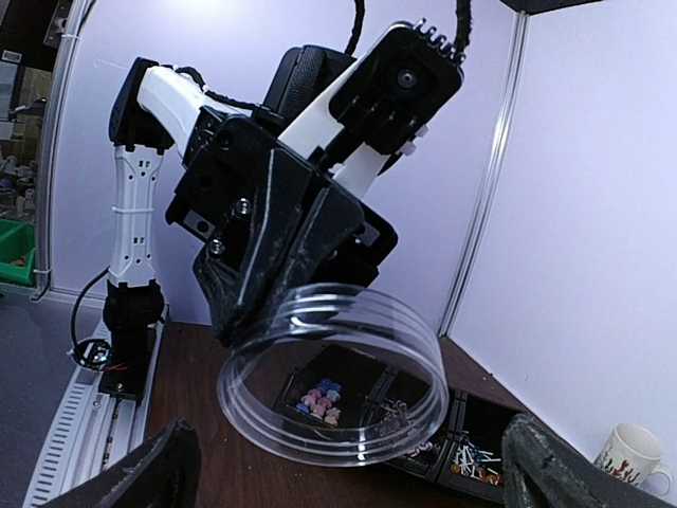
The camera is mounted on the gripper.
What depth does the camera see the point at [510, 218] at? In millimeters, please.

Approximately 822 millimeters

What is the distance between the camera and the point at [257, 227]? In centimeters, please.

Approximately 11.2 centimeters

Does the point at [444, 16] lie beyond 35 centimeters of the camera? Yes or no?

Yes

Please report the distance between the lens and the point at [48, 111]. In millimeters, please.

Approximately 489 millimeters

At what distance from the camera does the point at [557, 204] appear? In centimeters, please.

Approximately 68.7 centimeters

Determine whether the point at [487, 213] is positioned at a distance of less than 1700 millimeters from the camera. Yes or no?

Yes

